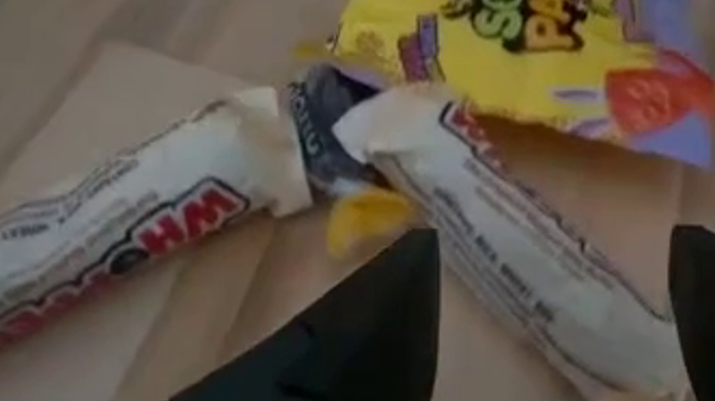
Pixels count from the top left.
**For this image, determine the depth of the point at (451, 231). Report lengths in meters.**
0.129 m

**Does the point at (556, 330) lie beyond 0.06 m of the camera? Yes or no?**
yes

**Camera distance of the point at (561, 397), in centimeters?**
12.8 cm

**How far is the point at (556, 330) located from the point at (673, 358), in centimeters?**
2.1 cm

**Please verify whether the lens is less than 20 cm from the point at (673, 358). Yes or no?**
yes

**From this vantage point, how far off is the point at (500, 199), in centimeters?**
12.4 cm

